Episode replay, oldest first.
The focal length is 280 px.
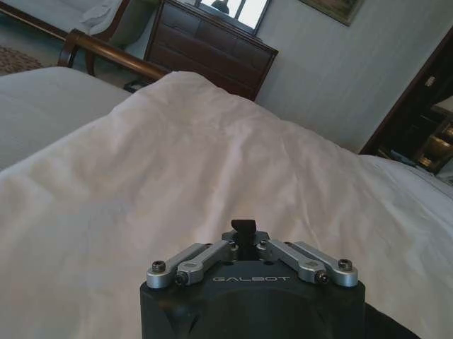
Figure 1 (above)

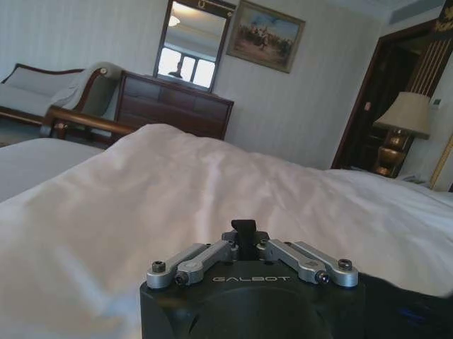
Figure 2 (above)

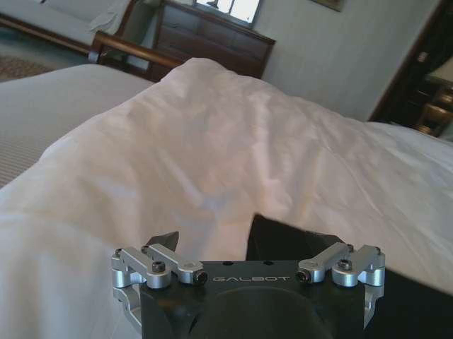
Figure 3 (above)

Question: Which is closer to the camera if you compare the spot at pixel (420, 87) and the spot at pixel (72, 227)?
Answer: the spot at pixel (72, 227)

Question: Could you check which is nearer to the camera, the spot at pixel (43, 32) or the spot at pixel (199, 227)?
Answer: the spot at pixel (199, 227)

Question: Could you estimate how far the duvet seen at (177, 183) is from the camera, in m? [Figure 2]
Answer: 0.63 meters

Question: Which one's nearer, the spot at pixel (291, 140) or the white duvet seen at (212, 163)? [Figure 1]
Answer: the white duvet seen at (212, 163)

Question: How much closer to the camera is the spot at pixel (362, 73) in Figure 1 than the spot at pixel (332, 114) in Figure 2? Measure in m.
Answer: 0.48 meters

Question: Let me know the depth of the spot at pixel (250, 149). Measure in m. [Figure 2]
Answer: 3.58 meters

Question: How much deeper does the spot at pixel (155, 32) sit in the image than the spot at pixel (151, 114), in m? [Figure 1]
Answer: 1.90 meters

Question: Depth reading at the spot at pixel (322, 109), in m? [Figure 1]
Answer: 3.30 meters

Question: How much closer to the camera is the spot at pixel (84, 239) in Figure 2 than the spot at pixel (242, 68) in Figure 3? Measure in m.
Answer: 2.54 meters

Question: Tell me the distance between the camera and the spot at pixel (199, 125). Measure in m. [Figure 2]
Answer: 2.94 meters

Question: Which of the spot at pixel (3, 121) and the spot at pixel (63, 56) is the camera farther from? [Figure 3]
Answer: the spot at pixel (63, 56)

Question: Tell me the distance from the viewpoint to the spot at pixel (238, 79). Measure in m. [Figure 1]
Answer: 2.71 meters

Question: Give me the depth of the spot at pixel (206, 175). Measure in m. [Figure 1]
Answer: 0.55 meters

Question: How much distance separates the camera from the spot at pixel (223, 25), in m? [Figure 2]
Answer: 3.13 meters

